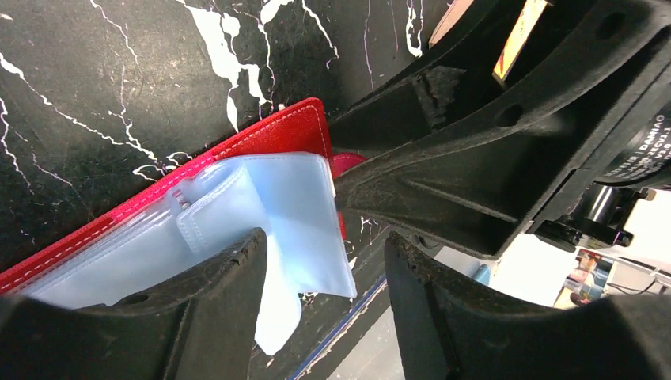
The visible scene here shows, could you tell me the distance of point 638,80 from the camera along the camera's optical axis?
9.4 centimetres

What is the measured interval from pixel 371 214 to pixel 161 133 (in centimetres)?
9.1

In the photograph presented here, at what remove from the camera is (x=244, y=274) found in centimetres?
10.9

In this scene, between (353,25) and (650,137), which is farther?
(353,25)

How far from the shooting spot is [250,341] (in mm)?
117

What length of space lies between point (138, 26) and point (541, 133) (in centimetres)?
13.9

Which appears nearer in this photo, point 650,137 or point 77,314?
point 77,314

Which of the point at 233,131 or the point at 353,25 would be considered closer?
the point at 233,131

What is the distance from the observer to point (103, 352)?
0.047 m

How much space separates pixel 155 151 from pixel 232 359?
0.078m

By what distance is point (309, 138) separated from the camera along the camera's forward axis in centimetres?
16.9

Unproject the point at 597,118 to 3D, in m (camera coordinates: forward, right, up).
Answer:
(0.103, 0.082, 0.023)

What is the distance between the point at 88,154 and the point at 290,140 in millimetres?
80

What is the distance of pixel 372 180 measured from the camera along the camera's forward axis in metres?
0.141

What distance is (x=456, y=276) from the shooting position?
9.1cm

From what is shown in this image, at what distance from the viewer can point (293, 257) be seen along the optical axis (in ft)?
0.566

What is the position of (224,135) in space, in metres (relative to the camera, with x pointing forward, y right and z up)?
(0.145, -0.045, 0.024)

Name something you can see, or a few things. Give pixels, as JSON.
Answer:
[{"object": "clear sleeves", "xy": [293, 199]}]
